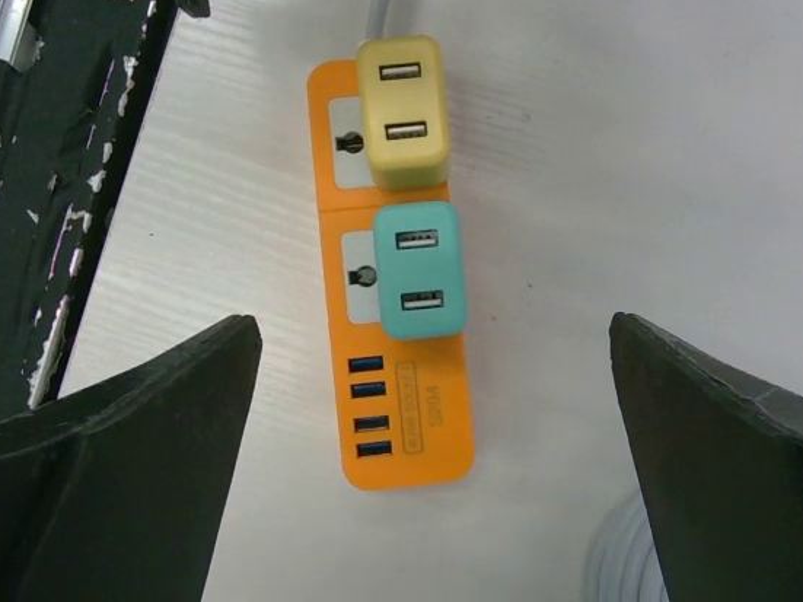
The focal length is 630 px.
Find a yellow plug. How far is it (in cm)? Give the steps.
Pixel: (400, 63)
Endpoints: (396, 38), (412, 186)
Apparent size = √((412 − 396)² + (186 − 38)²) = 149 px
Real size ≈ 4.4 cm
Depth = focal length × real size / apparent size = 630 × 4.4 / 149 = 18.6 cm
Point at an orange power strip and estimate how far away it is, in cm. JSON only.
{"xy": [407, 449], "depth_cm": 22.9}
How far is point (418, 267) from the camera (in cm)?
18.4
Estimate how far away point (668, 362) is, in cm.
11.2
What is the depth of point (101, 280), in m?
0.255
